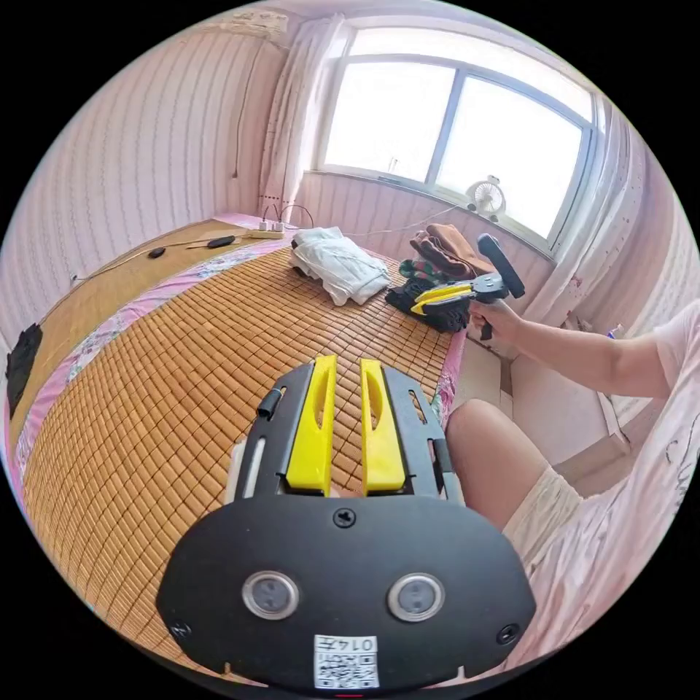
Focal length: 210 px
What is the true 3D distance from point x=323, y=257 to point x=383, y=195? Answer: Roughly 111.4cm in a straight line.
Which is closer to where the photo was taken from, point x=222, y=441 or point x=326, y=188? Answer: It's point x=222, y=441.
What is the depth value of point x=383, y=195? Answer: I'd say 123.4cm.
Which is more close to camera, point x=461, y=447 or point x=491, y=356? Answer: Point x=461, y=447 is in front.
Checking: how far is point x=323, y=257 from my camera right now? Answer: It's 61.4cm away.
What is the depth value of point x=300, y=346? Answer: Approximately 47.7cm.
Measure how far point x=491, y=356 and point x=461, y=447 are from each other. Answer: Approximately 150.0cm.
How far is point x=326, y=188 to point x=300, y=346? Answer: The distance is about 162.1cm.
